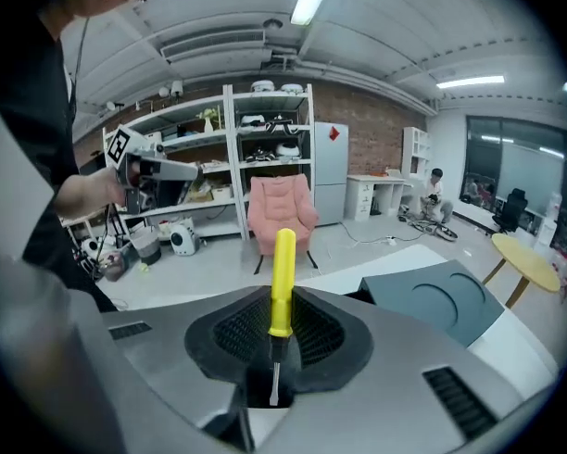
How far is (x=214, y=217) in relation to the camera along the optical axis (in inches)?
89.60

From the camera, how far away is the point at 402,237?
176.5 centimetres

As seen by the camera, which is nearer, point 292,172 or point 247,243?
point 247,243

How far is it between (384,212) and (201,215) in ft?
11.70

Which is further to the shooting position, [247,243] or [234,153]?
[247,243]

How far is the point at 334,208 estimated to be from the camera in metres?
2.10

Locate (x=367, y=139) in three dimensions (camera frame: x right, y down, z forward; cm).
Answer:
(173.8, -178.3, 233.2)

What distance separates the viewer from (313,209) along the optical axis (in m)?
1.23

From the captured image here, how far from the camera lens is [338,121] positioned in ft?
6.97

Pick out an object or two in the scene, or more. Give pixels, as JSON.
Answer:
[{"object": "teal lid", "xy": [437, 301]}, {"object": "screwdriver", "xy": [282, 281]}]

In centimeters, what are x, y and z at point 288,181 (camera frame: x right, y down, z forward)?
(6.0, -54.0, 159.7)

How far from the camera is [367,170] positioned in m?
2.60

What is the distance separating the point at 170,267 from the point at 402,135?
5172 mm

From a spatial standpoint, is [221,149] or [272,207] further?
[221,149]

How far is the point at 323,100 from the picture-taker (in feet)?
6.32

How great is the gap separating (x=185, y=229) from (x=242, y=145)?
60.03 inches

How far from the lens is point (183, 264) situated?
1540 millimetres

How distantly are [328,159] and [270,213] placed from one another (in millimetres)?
1121
